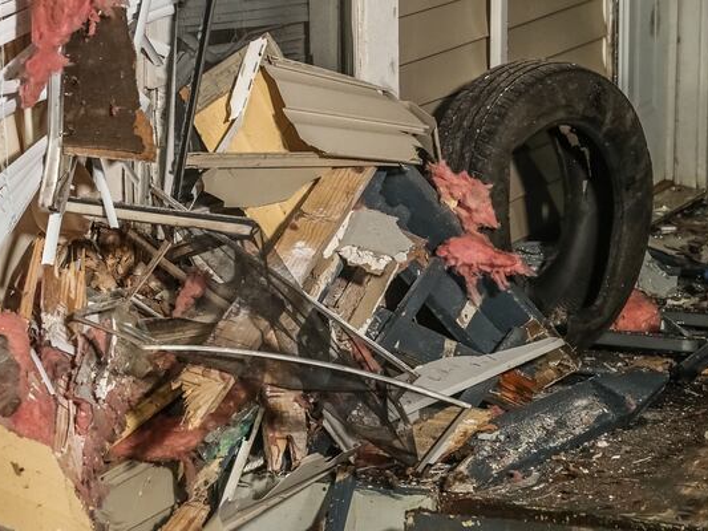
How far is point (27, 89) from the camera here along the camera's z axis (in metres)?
3.21

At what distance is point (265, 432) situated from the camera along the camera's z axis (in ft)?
12.2

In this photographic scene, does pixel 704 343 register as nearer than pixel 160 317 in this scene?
No

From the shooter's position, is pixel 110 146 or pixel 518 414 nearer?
pixel 110 146

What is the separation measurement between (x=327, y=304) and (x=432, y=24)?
4.87ft

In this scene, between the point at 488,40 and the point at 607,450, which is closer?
the point at 607,450

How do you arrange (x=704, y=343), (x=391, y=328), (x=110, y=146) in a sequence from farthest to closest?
(x=704, y=343)
(x=391, y=328)
(x=110, y=146)

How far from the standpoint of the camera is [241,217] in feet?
11.5

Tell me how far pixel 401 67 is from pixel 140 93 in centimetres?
158

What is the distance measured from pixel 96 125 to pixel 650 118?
4075 millimetres

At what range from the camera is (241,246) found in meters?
3.54

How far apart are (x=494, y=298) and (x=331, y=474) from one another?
2.63 ft

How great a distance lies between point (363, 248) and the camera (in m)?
3.82

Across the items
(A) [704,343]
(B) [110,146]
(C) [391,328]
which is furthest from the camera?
(A) [704,343]

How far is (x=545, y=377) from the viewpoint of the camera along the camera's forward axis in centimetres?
417

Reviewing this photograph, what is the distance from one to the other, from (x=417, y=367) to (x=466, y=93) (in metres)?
1.13

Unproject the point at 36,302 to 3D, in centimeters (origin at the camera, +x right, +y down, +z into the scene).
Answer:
(-81, 9, 346)

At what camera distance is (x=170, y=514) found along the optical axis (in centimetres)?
380

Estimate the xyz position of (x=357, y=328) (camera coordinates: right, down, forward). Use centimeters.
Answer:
(1, 18, 383)

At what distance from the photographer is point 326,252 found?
3775 millimetres

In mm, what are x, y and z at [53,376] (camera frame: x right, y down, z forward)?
(-757, 280, 3425)

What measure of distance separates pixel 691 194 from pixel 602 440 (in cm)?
314

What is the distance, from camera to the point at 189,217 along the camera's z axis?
332cm
